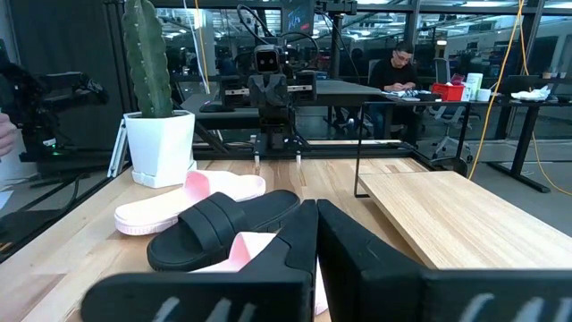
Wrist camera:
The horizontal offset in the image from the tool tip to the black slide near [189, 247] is 0.14 m left.
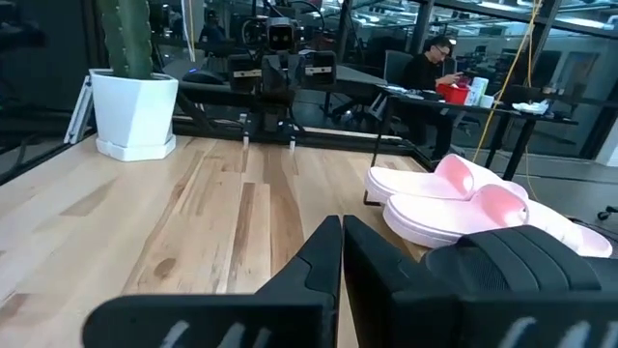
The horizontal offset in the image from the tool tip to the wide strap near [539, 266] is 0.18 m right.
